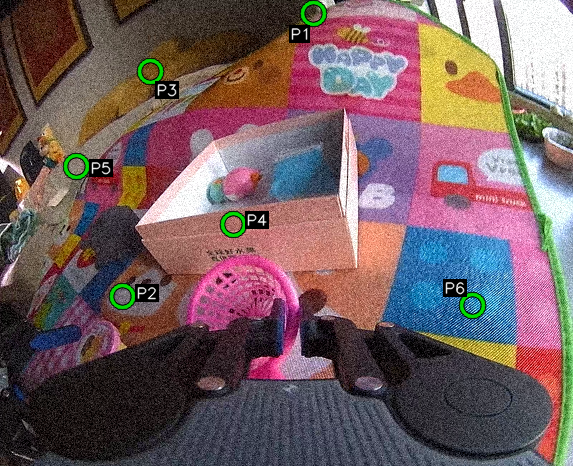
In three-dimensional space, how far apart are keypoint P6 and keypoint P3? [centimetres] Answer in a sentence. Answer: It's about 126.1cm.
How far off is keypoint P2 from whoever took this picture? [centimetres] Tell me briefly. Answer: Close to 26.6cm.
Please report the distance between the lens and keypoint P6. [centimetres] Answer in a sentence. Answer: It's roughly 14.5cm from the lens.
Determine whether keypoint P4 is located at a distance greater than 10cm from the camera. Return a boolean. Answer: True
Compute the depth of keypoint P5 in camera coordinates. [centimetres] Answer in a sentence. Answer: Its depth is about 110.4cm.
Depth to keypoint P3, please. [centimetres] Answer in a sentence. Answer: It's 84.6cm away.
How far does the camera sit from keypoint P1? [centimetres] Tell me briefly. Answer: 51.7cm.
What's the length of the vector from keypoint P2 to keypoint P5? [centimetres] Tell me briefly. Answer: 140.0cm or so.
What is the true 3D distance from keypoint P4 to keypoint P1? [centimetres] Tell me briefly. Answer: Looks like 68.5cm.
